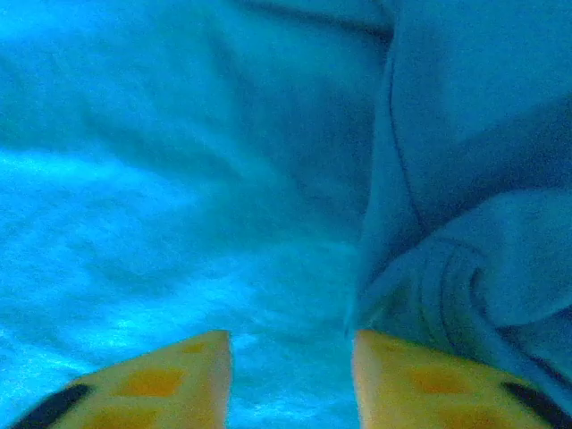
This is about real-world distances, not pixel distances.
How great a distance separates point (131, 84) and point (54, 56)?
0.03m

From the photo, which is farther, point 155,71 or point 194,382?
point 155,71

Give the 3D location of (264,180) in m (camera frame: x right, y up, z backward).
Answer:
(-0.007, 0.012, -0.114)

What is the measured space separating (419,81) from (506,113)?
20 millimetres

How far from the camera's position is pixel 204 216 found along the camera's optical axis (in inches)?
4.81

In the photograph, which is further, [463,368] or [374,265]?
[374,265]

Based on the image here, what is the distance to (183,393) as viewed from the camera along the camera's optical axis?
0.200 feet

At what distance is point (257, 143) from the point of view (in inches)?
4.41

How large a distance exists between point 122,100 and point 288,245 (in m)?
0.07

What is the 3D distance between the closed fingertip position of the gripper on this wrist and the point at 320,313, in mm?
31

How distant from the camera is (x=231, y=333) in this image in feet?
0.43

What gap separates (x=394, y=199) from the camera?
8.8 centimetres

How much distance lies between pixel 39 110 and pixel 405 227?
132 mm

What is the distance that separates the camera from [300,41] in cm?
10.1

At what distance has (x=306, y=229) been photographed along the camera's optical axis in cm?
11.6

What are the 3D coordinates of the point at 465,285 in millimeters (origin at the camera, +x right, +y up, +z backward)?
(37, -14, -72)

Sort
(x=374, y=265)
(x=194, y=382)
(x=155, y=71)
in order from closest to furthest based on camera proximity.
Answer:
1. (x=194, y=382)
2. (x=374, y=265)
3. (x=155, y=71)

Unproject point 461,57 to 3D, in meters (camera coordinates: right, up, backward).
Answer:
(0.040, 0.037, -0.079)

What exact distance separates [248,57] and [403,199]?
63 millimetres

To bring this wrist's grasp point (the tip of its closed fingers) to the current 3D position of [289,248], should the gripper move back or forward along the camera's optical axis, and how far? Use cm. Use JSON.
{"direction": "forward", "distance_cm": 2.6}

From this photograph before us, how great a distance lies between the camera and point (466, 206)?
8.2cm

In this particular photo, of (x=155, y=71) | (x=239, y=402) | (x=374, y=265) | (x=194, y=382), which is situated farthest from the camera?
(x=239, y=402)

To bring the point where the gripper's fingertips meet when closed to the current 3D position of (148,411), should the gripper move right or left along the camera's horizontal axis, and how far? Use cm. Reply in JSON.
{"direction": "left", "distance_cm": 2.4}

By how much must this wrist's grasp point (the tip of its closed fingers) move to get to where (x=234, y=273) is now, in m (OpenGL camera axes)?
(-0.020, 0.015, -0.033)

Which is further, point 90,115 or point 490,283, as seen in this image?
point 90,115

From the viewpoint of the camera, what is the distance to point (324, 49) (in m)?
0.10
